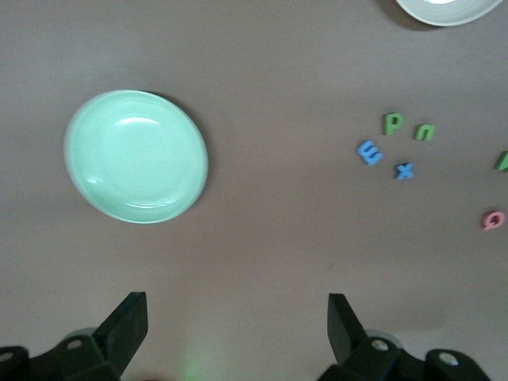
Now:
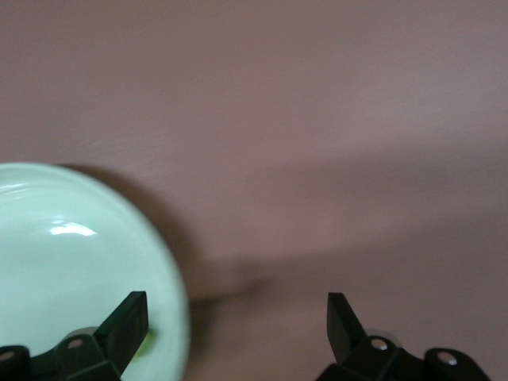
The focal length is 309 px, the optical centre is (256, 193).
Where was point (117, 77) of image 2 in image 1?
[179, 52]
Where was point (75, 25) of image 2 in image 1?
[160, 22]
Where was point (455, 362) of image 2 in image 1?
on the gripper
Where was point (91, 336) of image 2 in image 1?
on the gripper
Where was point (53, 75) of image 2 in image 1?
[147, 46]
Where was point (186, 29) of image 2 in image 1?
[214, 34]
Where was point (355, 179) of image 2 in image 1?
[282, 118]
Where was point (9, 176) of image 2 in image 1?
[129, 96]
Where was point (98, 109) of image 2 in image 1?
[168, 67]
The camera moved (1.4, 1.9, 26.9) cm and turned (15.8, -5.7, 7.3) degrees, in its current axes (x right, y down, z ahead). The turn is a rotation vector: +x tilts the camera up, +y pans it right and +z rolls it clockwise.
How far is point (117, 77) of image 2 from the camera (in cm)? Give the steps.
In image 1: (179, 52)
Lens distortion: small
Without the rotation = (179, 52) rotated by (-15.8, 5.7, -7.3) degrees = (205, 155)
Parallax in x = 205 - 117 = 88 px
Pixels from centre = 205 - 256 = -51 px
Depth = (focal length * move right - pixels from centre * move ahead) / parallax = (309 * 1.4 - (-51) * 26.9) / 88 = (432.6 - (-1371.9)) / 88 = 1804.5 / 88 = 20.5 cm
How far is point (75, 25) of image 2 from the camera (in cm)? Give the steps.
In image 1: (160, 22)
Lens distortion: small
Without the rotation = (160, 22) rotated by (-15.8, 5.7, -7.3) degrees = (187, 133)
Parallax in x = 187 - 75 = 112 px
Pixels from centre = 187 - 256 = -69 px
Depth = (focal length * move right - pixels from centre * move ahead) / parallax = (309 * 1.4 - (-69) * 26.9) / 112 = (432.6 - (-1856.1)) / 112 = 2288.7 / 112 = 20.4 cm
